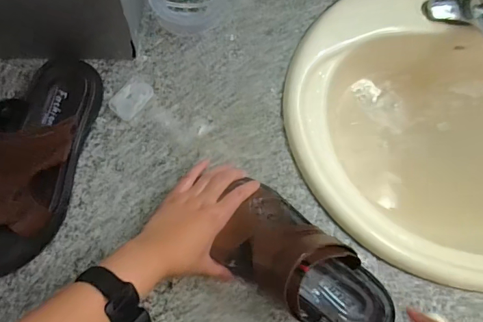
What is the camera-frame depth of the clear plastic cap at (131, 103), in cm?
57.4
